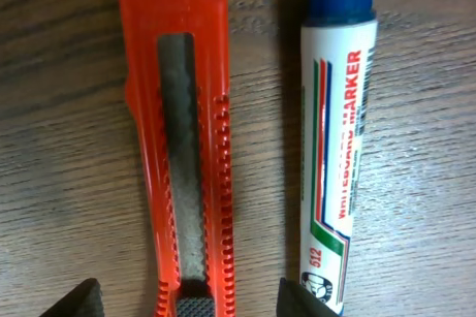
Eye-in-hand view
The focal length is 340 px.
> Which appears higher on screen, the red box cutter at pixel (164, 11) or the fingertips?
the red box cutter at pixel (164, 11)
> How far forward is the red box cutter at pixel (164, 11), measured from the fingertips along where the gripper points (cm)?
1.1
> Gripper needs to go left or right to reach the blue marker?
right
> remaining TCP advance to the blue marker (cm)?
0.5
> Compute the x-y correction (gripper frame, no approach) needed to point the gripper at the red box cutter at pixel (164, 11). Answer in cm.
0.6 left, 7.3 up
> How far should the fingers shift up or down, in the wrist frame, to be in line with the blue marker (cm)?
6.9 up
